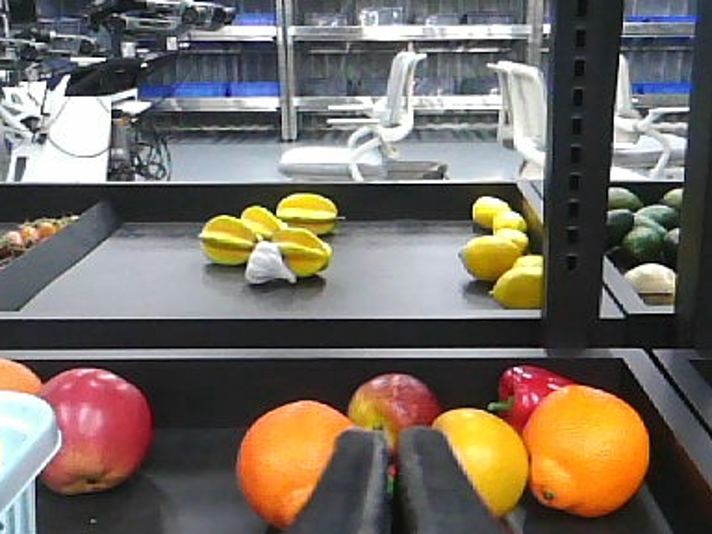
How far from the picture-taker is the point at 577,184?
80.8 centimetres

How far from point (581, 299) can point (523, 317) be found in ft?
0.311

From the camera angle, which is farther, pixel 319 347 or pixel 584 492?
pixel 319 347

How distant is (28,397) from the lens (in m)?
0.537

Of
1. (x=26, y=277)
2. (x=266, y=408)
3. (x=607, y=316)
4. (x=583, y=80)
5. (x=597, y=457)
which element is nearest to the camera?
(x=597, y=457)

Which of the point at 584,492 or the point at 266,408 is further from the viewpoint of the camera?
the point at 266,408

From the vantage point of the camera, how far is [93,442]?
0.713m

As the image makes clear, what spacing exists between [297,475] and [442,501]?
0.569 metres

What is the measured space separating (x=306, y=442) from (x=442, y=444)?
560 mm

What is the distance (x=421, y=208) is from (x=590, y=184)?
0.809m

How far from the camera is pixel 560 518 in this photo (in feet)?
2.261

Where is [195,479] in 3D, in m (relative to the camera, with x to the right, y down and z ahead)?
(-0.131, 0.176, 0.769)

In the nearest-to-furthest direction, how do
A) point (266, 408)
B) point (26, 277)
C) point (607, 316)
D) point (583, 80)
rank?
point (583, 80)
point (266, 408)
point (607, 316)
point (26, 277)

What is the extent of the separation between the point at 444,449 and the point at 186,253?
1.370 metres

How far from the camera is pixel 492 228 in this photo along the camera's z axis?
152.0cm

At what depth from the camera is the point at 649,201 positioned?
1554 millimetres

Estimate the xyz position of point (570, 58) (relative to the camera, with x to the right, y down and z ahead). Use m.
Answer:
(0.183, -0.177, 0.779)

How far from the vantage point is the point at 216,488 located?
751 millimetres

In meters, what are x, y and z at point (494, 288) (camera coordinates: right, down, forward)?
(0.190, 0.029, 1.246)

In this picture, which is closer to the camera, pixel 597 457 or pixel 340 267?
pixel 597 457

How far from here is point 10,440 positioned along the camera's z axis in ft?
1.685

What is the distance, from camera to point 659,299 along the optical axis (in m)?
1.013

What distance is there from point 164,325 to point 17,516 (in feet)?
1.507
